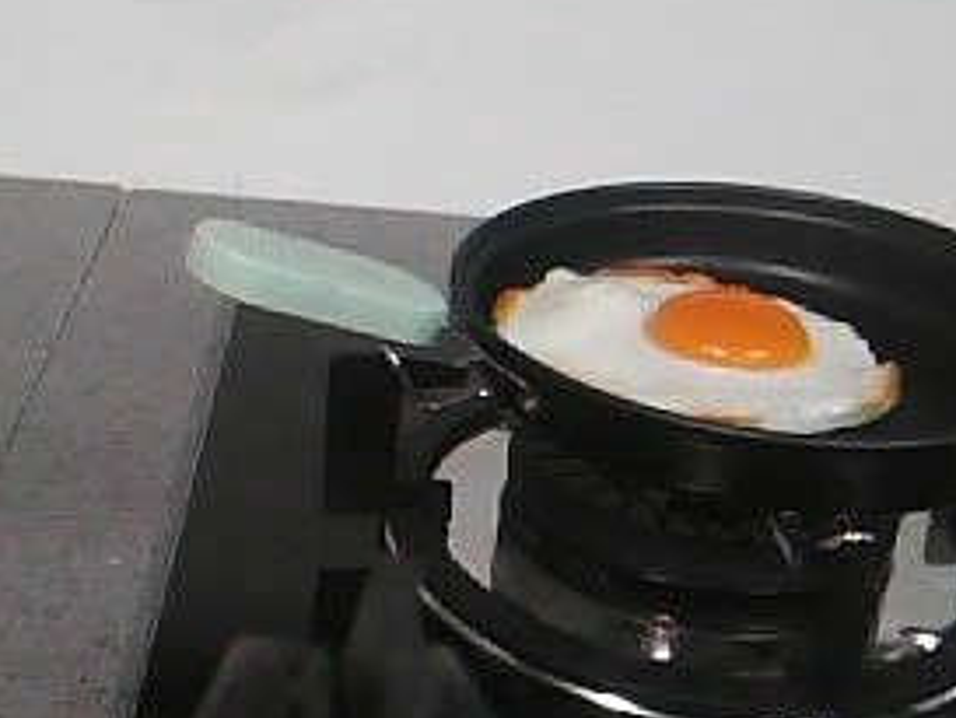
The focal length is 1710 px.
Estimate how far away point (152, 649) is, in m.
0.438
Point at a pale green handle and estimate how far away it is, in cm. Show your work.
Position in the image: (320, 274)
Edges: (191, 250), (446, 314)
Size in pixels = √((446 - 191)² + (314 - 250)²) = 263 px
Physical size ≈ 6.3 cm
Distance from the camera = focal length × physical size / size in pixels = 1710 × 6.3 / 263 = 41.0 cm
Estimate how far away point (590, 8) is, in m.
0.703
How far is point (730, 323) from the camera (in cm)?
46.2
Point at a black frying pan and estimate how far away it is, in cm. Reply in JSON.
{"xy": [954, 351], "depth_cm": 48.7}
